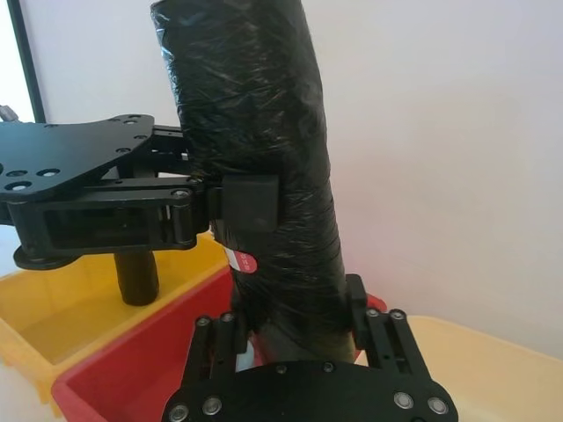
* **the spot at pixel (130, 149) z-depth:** 0.131m
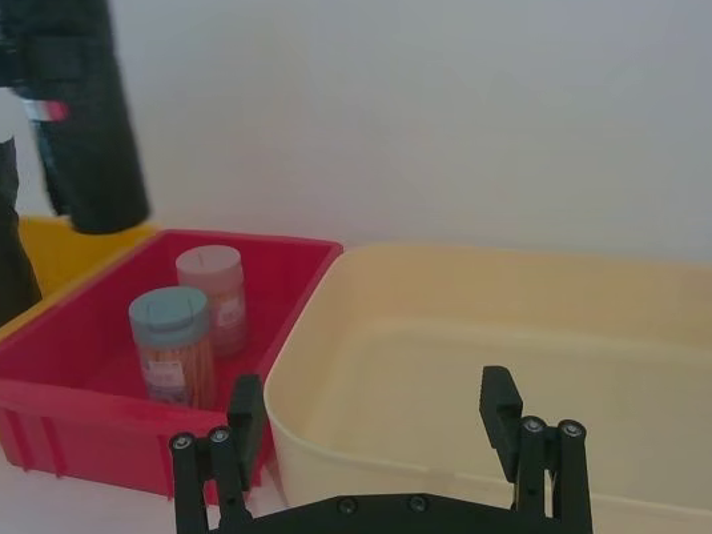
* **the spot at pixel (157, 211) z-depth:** 0.592m
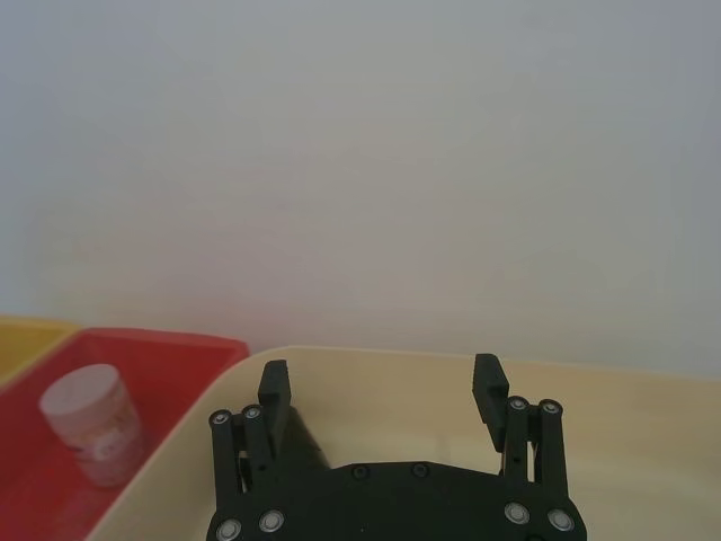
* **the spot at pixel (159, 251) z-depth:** 0.456m
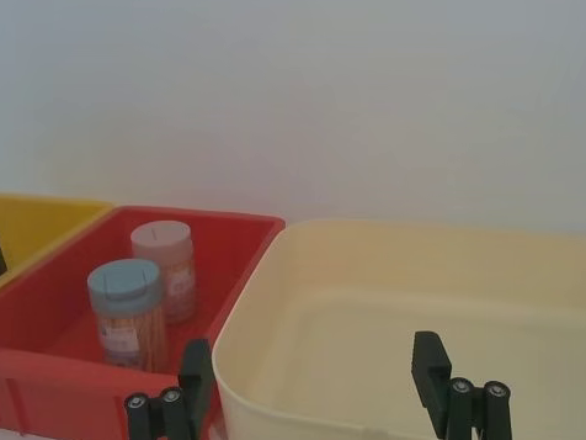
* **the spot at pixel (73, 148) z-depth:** 0.586m
